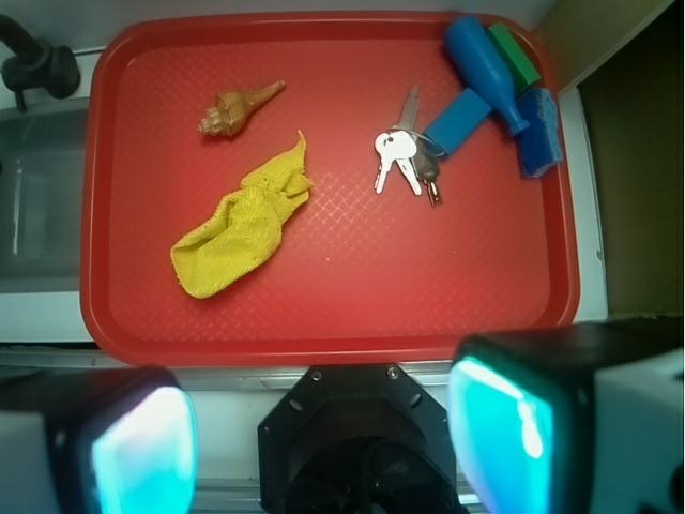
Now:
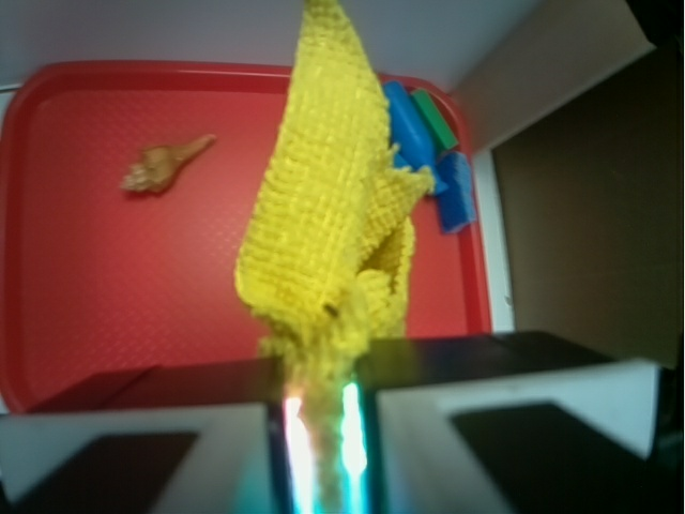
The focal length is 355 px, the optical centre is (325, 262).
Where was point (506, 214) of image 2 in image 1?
[598, 159]
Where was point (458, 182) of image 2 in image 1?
[542, 119]
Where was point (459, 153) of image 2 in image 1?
[543, 89]
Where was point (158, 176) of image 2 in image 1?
[232, 117]
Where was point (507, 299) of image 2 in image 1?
[599, 253]
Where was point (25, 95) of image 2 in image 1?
[113, 53]
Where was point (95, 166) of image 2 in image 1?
[176, 115]
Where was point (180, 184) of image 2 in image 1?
[252, 129]
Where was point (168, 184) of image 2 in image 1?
[241, 128]
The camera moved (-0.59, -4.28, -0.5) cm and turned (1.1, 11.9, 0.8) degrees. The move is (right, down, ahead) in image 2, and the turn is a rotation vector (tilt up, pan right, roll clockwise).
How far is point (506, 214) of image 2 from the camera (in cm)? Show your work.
Match in image 1: (598, 159)
Lens distortion: too large to triangulate
Depth: about 36.0 cm
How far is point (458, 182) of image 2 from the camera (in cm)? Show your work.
Match in image 1: (542, 119)
Lens distortion: too large to triangulate
Depth: about 32.1 cm
